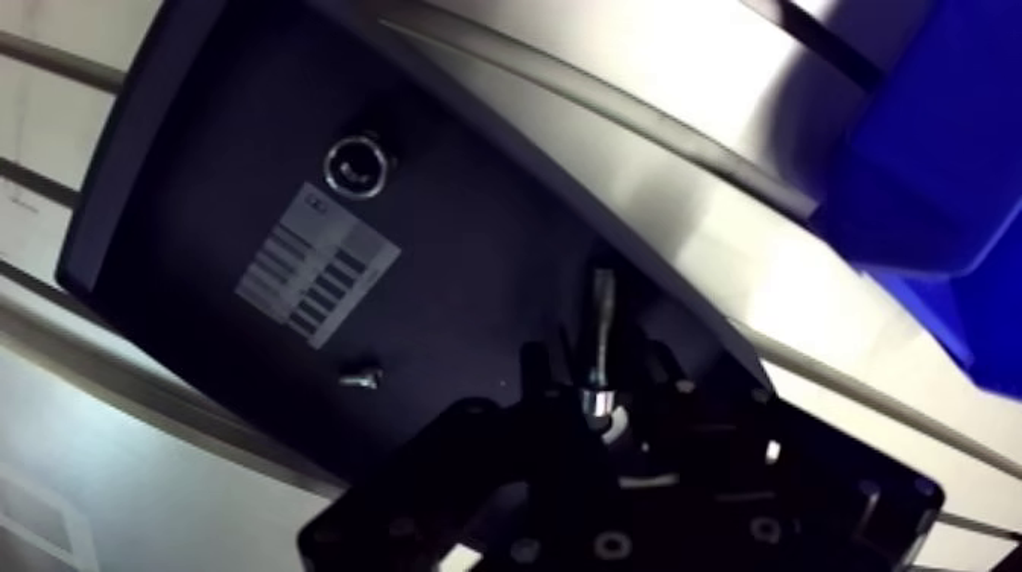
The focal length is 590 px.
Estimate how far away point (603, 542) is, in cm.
8.0
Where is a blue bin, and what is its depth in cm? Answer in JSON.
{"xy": [917, 213], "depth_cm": 11.5}
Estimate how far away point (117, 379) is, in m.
0.211
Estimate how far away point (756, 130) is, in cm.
15.8
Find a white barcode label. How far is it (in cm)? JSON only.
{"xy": [324, 257], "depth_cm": 17.6}
